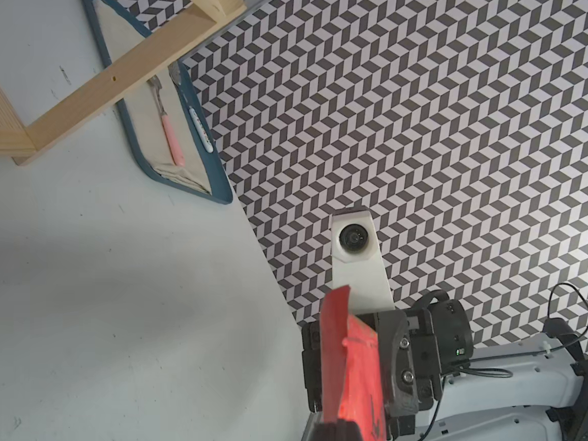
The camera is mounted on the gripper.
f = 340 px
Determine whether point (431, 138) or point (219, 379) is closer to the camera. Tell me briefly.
Closer: point (219, 379)
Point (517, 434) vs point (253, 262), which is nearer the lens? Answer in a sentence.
The nearer one is point (517, 434).
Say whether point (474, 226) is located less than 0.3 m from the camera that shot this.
Nope
